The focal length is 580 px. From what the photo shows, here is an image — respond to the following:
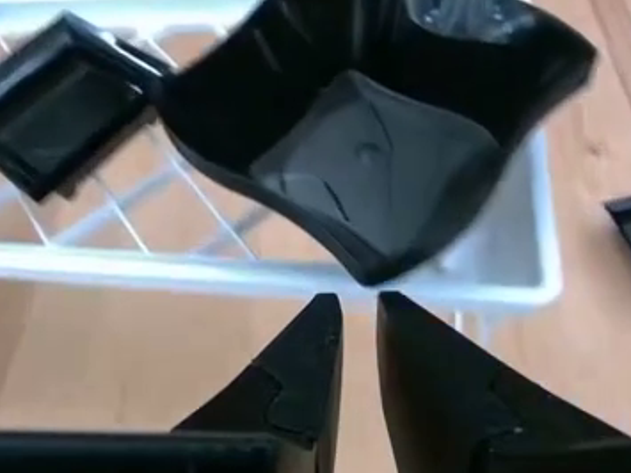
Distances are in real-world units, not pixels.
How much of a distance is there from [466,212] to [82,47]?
15.5cm

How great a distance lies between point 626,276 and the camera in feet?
1.025

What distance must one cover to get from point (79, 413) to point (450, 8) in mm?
270

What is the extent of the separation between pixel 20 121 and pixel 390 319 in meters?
0.164

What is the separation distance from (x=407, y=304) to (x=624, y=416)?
0.231 meters

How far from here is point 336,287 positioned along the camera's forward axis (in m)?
0.158

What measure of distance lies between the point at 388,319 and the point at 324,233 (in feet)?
0.137

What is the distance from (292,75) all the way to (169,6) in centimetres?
9.4

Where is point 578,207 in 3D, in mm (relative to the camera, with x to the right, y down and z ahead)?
(151, -17, 338)

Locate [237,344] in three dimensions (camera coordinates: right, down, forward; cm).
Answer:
(-4.4, 5.9, 31.8)

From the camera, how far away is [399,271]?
0.126m

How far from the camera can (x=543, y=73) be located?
15.2cm

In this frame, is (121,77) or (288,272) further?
(121,77)

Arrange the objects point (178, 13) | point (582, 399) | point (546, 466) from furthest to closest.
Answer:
point (582, 399), point (178, 13), point (546, 466)

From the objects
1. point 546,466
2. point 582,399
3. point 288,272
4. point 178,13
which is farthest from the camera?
point 582,399

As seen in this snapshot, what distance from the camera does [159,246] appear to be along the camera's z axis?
1.180 ft

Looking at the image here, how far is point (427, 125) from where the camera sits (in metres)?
0.176

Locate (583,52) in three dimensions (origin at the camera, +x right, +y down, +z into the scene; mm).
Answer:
(67, -46, 146)

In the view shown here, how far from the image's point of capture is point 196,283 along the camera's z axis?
17.1 centimetres

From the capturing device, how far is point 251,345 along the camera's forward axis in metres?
0.316

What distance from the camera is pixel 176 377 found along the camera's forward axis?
311mm

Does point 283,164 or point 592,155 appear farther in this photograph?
point 592,155

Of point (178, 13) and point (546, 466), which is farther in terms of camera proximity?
point (178, 13)
